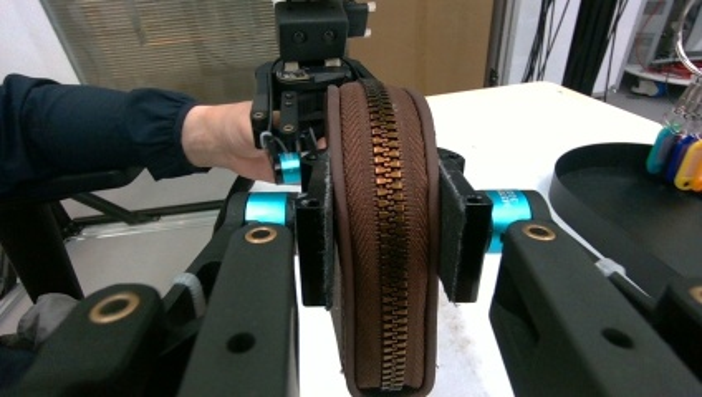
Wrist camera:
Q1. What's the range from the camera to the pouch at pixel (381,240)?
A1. 9.4 centimeters.

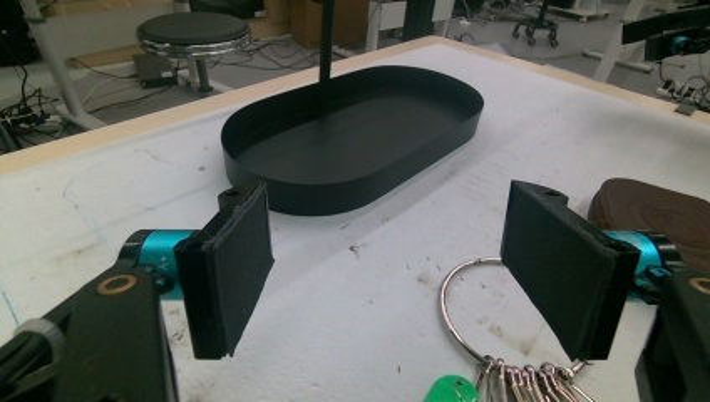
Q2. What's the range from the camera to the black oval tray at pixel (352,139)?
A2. 36.6 centimeters.

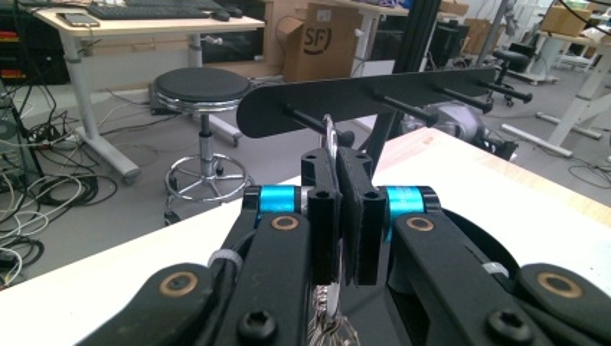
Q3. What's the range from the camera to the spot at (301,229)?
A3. 7.1 centimeters.

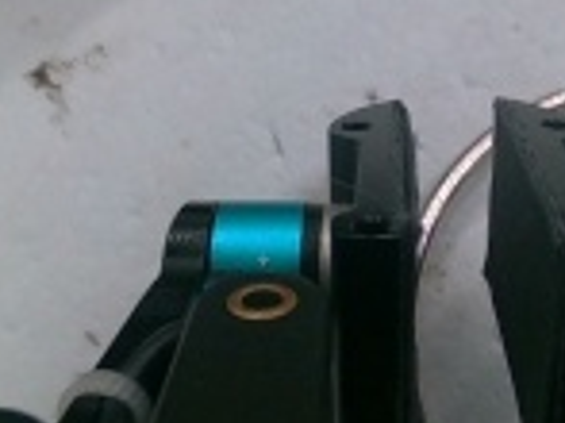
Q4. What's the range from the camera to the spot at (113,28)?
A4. 14.0 centimeters.

